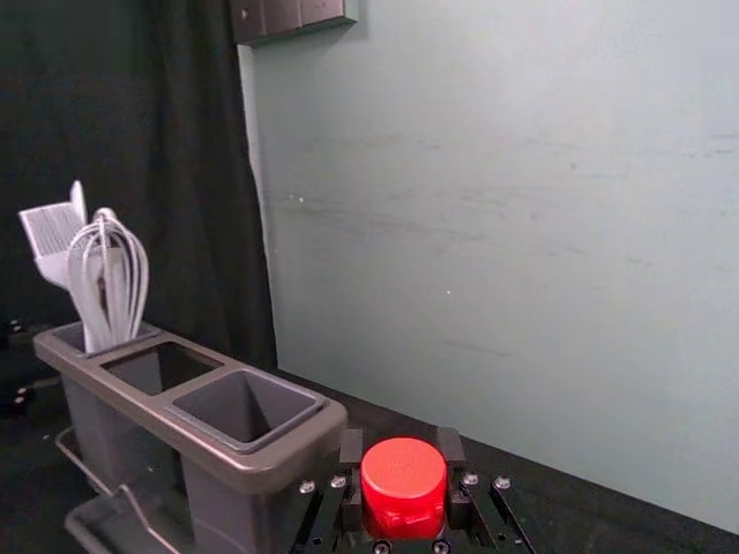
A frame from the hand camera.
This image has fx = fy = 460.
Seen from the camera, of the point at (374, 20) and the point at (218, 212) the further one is the point at (218, 212).
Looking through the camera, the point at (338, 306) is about 90.5 cm away.
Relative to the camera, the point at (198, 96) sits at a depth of 84.3 cm.
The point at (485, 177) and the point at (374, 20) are 30.4 cm apart.
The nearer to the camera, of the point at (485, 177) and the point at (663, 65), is the point at (663, 65).
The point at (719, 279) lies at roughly 53.9 cm from the camera.
